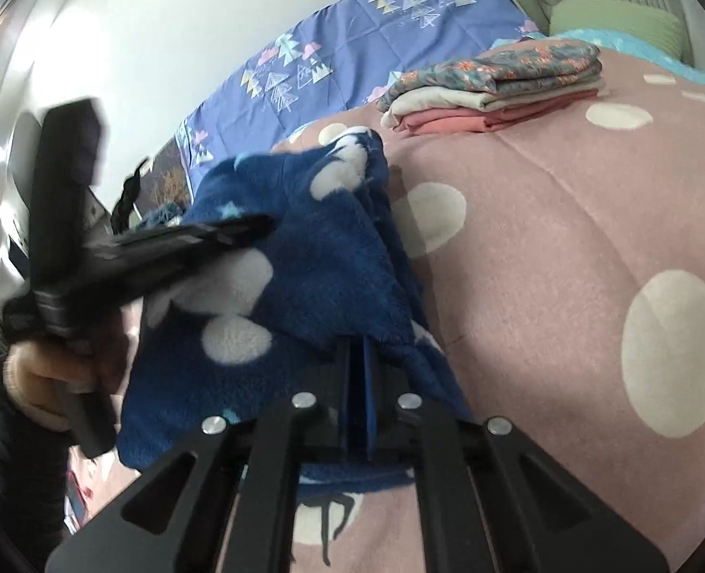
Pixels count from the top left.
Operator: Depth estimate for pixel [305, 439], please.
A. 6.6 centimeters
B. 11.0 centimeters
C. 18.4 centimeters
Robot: A
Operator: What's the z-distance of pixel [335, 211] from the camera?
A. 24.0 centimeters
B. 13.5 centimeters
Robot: B
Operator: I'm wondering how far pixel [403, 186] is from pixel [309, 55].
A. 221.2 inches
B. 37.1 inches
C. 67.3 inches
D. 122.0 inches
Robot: B
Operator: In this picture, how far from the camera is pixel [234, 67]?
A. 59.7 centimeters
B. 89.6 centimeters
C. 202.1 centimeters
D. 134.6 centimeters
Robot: B
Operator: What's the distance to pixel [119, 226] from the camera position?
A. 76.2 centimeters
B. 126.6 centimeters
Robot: B
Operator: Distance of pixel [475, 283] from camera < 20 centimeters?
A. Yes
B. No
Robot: A
